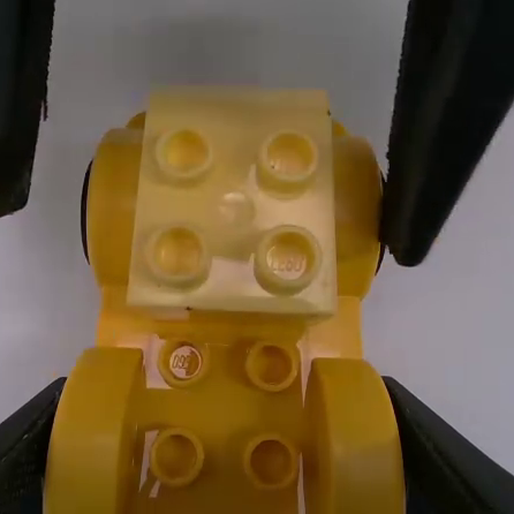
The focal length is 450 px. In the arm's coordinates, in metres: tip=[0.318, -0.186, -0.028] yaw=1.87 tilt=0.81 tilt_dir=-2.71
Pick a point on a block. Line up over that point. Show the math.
Block: at (234, 232)
Going straight down, the gripper lands at: (222, 404)
Error right in the image ≈ 0.007 m
Error up in the image ≈ 0.026 m
Image right, in the arm's axes = (cos(yaw), sin(yaw)) = (cos(1.87), sin(1.87)) = (-0.295, 0.956)
Image up, in the arm's axes = (-sin(yaw), cos(yaw)) = (-0.956, -0.295)
Move = error right × image right + error up × image up = 0.007 × (-0.295, 0.956) + 0.026 × (-0.956, -0.295) = (-0.027, -0.001) m
Goal = tip + move = (0.318, -0.186) + (-0.027, -0.001) = (0.291, -0.187) m
Length of the move = √((-0.027)² + (-0.001)²) = 0.027 m
Lined up to begin with (within 0.02 m)? 0.027 ≥ 0.02, so no
